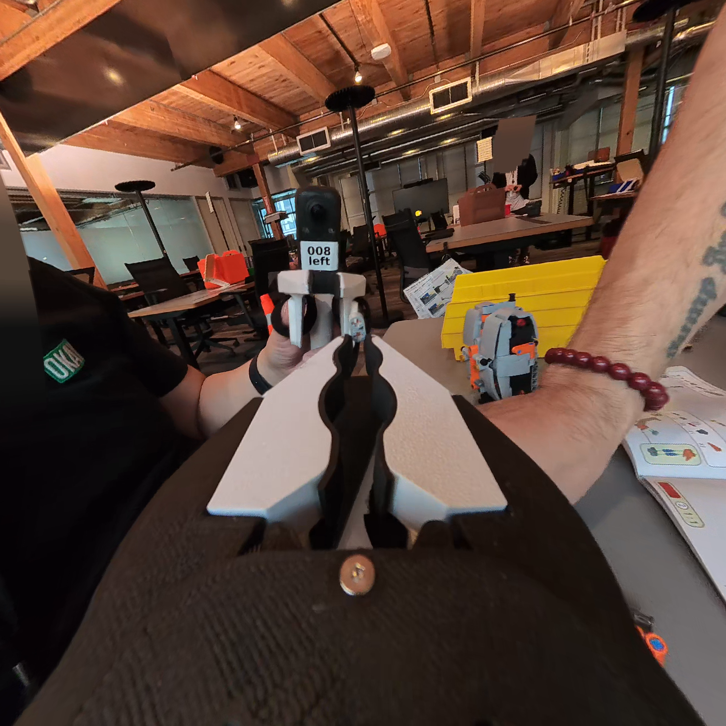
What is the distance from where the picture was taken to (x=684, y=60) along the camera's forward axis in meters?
4.887

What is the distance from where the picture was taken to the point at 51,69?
9.448 ft

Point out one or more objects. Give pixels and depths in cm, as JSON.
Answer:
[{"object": "grey-and-orange brick model", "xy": [501, 353], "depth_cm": 32.4}, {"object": "open instruction booklet", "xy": [687, 452], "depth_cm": 23.8}, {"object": "black sleeve", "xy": [155, 362], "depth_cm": 38.0}]

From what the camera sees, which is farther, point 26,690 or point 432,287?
point 432,287

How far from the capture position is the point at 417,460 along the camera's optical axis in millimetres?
74

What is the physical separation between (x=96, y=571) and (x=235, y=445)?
26.4 centimetres

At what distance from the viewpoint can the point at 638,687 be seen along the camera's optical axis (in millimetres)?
42

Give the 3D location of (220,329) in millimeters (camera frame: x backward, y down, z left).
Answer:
(-4464, -485, 2092)

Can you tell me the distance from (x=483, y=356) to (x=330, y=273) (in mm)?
185

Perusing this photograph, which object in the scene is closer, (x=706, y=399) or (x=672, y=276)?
(x=672, y=276)

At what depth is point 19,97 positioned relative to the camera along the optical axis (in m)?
3.113

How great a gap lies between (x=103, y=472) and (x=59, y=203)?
5.150 metres

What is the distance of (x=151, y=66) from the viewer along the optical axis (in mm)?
2663

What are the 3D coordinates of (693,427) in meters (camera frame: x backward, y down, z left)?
(-0.252, 0.053, -0.274)

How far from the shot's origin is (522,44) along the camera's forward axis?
4.691m

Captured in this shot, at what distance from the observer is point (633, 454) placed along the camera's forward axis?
248 millimetres

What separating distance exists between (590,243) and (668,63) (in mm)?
3269

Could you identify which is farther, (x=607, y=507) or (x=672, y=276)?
(x=607, y=507)
